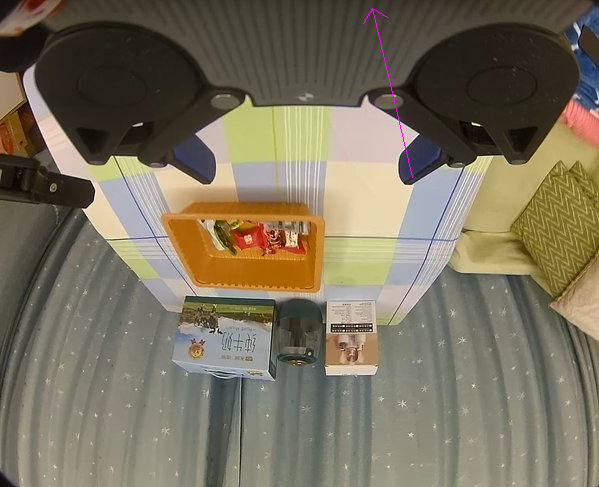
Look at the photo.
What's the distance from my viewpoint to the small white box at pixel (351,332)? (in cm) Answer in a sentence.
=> The scene depth at the small white box at pixel (351,332) is 69.2 centimetres.
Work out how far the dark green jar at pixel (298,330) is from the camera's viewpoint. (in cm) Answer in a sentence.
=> The distance from the camera to the dark green jar at pixel (298,330) is 69.7 centimetres.
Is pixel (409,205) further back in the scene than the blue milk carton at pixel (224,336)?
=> No.
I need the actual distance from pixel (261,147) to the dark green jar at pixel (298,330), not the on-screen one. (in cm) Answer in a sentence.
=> The vector from pixel (261,147) to the dark green jar at pixel (298,330) has a length of 47.5 centimetres.
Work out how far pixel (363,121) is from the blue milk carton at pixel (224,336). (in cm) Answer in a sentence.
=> From pixel (363,121) to the blue milk carton at pixel (224,336) it is 61.2 centimetres.
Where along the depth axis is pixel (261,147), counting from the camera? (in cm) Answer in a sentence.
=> The distance from the camera to pixel (261,147) is 38.8 centimetres.
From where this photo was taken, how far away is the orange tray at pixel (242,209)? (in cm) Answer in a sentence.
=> From where the picture was taken, the orange tray at pixel (242,209) is about 45.1 centimetres away.
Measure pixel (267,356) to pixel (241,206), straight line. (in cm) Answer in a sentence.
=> In the real scene, pixel (267,356) and pixel (241,206) are separated by 39.9 centimetres, point to point.
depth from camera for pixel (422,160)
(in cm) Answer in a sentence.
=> The camera is separated from pixel (422,160) by 10.8 centimetres.
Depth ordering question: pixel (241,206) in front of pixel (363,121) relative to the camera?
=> No.
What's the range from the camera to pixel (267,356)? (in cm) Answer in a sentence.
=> From the viewpoint of this photo, pixel (267,356) is 66.5 centimetres away.
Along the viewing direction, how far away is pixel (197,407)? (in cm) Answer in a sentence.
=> In camera coordinates, pixel (197,407) has a depth of 73.3 centimetres.
